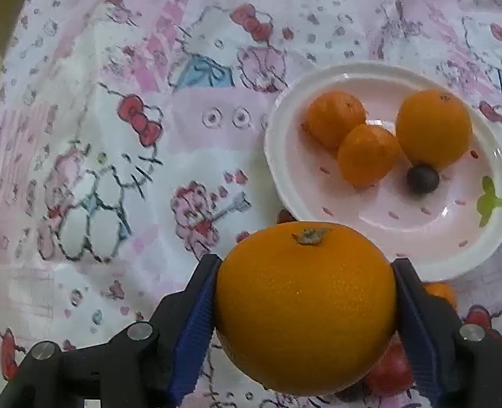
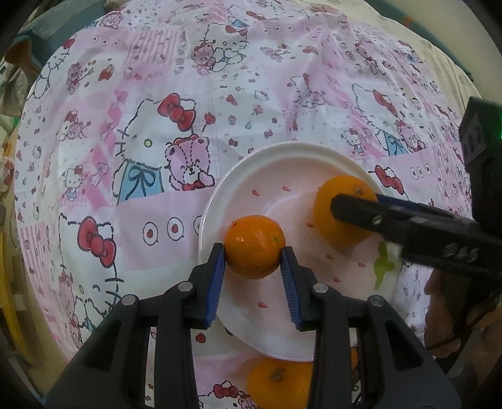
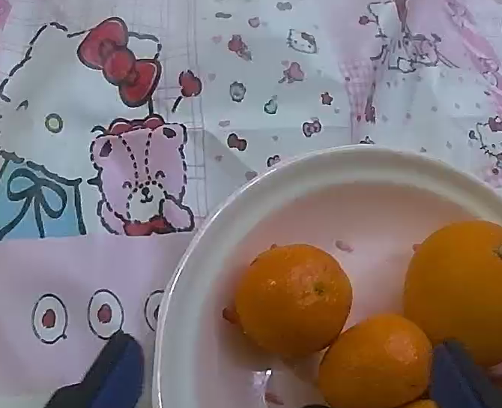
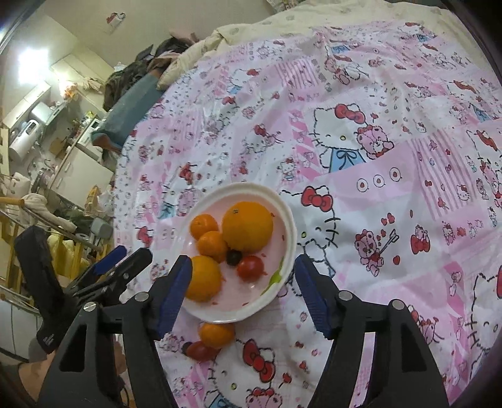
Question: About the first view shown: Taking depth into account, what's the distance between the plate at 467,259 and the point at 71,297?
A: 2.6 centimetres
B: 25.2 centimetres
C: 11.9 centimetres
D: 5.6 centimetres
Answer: B

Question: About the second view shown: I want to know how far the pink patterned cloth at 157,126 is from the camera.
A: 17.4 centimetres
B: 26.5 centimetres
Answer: A

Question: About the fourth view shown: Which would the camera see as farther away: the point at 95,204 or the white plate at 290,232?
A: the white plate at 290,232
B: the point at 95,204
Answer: B

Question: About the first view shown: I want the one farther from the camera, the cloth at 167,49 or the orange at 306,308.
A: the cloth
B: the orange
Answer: A

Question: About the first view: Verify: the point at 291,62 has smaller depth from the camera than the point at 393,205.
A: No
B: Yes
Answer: A

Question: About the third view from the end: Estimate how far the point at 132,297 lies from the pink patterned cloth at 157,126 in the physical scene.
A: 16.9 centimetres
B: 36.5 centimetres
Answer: A

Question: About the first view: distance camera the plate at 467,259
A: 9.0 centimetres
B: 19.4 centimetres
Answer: B

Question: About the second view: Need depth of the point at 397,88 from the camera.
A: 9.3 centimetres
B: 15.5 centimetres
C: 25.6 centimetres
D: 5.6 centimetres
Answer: C

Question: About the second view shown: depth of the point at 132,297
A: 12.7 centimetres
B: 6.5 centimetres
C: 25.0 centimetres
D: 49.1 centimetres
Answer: B

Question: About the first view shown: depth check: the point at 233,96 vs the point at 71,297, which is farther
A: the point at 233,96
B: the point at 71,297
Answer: A

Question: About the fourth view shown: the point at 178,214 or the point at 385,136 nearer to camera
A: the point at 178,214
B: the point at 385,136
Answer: B

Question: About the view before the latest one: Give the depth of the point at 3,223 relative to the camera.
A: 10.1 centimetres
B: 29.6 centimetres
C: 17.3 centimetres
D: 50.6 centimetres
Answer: C

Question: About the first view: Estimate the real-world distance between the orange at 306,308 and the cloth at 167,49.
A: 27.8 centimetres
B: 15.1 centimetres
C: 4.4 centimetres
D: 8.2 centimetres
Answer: A

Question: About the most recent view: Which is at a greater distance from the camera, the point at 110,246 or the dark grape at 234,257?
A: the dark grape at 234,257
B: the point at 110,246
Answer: B

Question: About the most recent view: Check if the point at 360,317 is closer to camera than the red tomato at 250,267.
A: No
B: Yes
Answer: B

